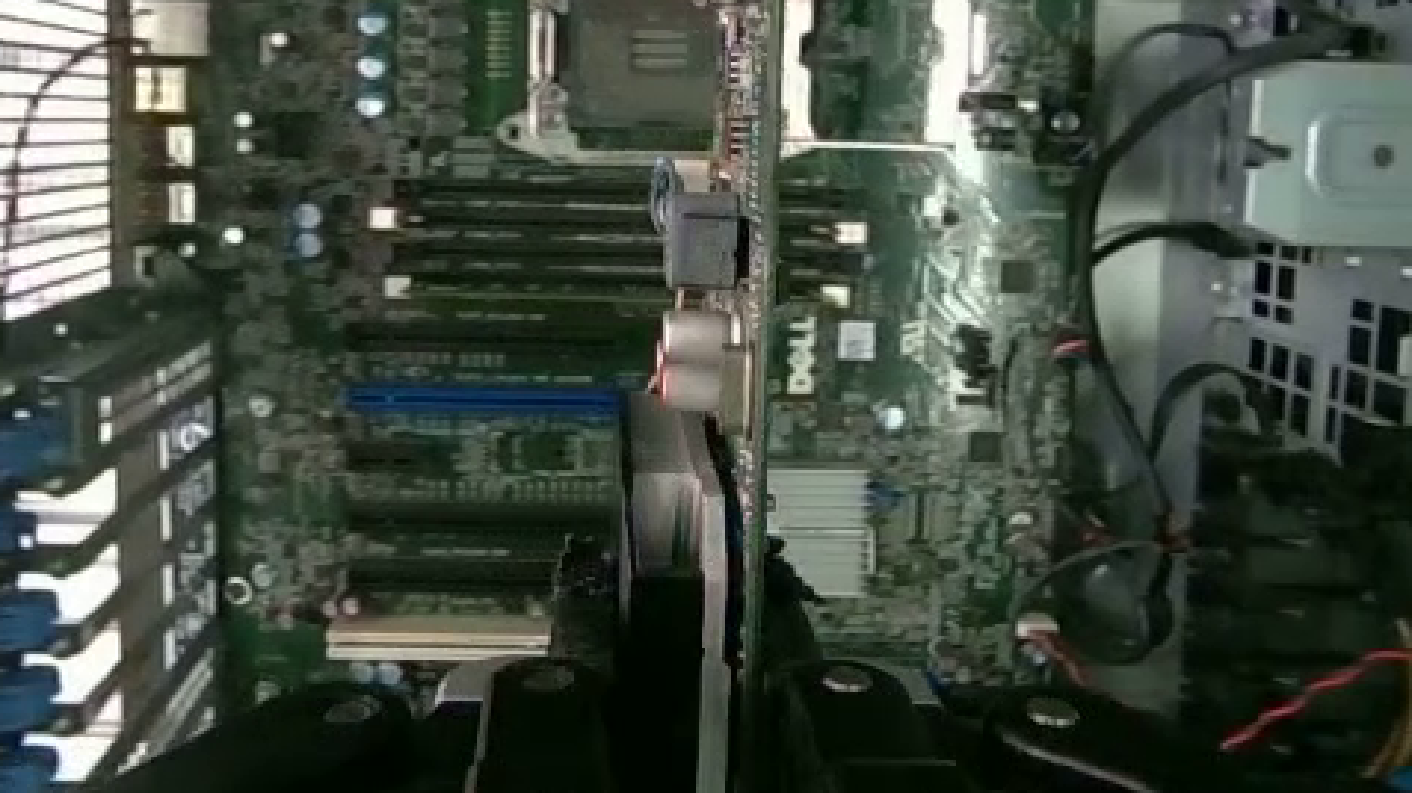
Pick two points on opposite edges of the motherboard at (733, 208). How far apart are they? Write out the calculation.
Actual size ≈ 29.9 cm
Edge pixels: (135, 227), (1064, 198)
Size in pixels = √((1064 - 135)² + (227 - 198)²) = 929 px
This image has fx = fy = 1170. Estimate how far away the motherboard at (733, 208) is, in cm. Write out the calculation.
Distance from the camera = focal length · actual size / size in pixels = 1170 · 29.9 / 929 = 37.7 cm
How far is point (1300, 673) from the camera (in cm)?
32.3
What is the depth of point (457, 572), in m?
0.393
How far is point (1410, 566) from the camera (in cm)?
31.2
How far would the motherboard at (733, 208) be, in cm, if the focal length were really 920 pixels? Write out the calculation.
Distance from the camera = focal length · actual size / size in pixels = 920 · 29.9 / 929 = 29.6 cm
